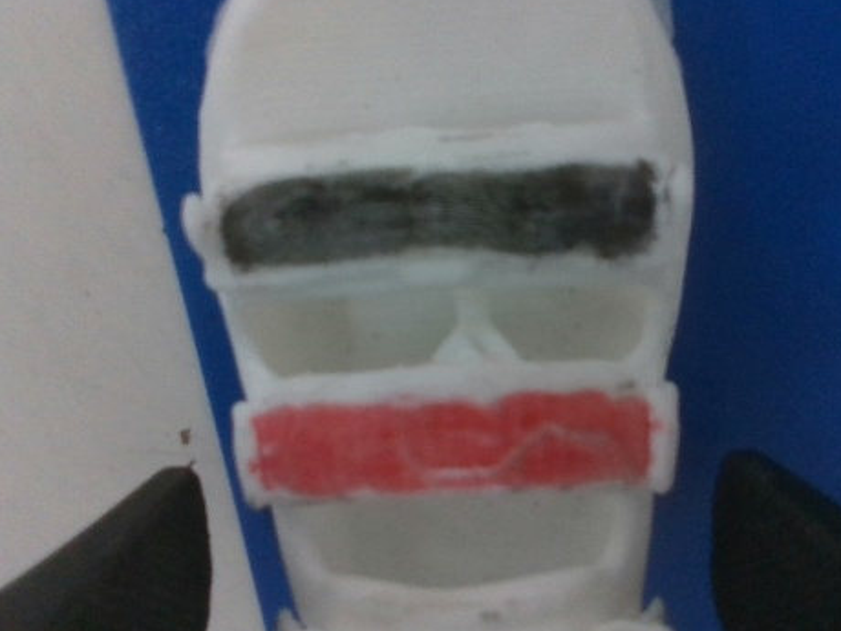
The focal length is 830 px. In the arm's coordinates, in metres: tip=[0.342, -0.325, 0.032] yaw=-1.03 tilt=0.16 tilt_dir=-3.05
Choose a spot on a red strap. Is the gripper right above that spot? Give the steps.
Red strap: pixel (457, 472)
Going straight down, the gripper lands at: (476, 421)
Error right in the image ≈ -0.001 m
Error up in the image ≈ 0.024 m (measured in the arm's xy plane; from this camera angle, the point appears below the landing spot)
Image right, in the arm's axes = (cos(yaw), sin(yaw)) = (cos(-1.03), sin(-1.03)) = (0.515, -0.857)
Image up, in the arm's axes = (-sin(yaw), cos(yaw)) = (0.857, 0.515)
Move = error right × image right + error up × image up = -0.001 × (0.515, -0.857) + 0.024 × (0.857, 0.515) = (0.020, 0.013) m
New position = tip + move = (0.342, -0.325) + (0.020, 0.013) = (0.362, -0.312) m
Length of the move = √(0.020² + 0.013²) = 0.024 m
Lined up (within 0.02 m)? 0.024 ≥ 0.02, so no
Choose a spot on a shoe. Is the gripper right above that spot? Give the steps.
Shoe: pixel (439, 216)
Going straight down, the gripper lands at: (476, 421)
Error right in the image ≈ -0.002 m
Error up in the image ≈ 0.050 m
Image right, in the arm's axes = (cos(yaw), sin(yaw)) = (cos(-1.03), sin(-1.03)) = (0.515, -0.857)
Image up, in the arm's axes = (-sin(yaw), cos(yaw)) = (0.857, 0.515)
Move = error right × image right + error up × image up = -0.002 × (0.515, -0.857) + 0.050 × (0.857, 0.515) = (0.042, 0.027) m
New position = tip + move = (0.342, -0.325) + (0.042, 0.027) = (0.384, -0.298) m
Length of the move = √(0.042² + 0.027²) = 0.050 m
Lined up (within 0.02 m)? 0.050 ≥ 0.02, so no
